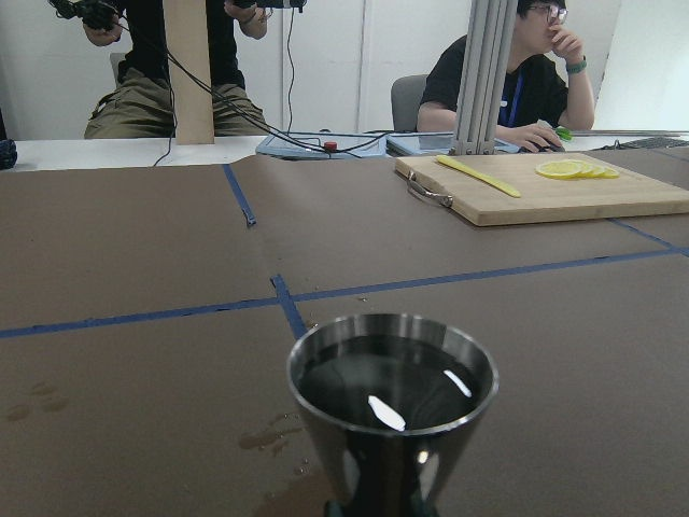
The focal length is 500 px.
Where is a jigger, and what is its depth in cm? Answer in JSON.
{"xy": [393, 390], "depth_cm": 18.7}
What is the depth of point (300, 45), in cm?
250.1
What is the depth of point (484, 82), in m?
0.759
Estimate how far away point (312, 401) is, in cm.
16.9
